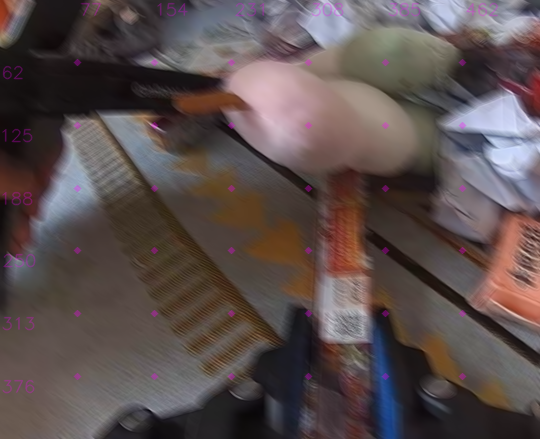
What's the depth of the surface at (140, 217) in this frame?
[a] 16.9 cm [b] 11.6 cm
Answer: [a]
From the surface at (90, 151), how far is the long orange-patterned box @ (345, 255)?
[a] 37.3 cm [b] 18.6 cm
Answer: [b]
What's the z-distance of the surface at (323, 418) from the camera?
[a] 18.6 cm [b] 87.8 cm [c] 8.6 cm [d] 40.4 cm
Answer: [c]
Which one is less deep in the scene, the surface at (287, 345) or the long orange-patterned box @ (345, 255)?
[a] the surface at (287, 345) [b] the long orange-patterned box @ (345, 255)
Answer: [a]
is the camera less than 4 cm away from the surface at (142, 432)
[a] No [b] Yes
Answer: [a]
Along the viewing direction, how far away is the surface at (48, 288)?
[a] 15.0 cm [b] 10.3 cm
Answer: [a]
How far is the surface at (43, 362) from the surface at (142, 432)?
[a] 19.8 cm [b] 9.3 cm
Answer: [b]
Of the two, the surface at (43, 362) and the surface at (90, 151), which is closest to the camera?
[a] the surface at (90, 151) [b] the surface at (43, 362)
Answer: [b]
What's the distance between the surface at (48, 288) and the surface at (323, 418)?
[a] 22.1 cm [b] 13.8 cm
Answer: [b]
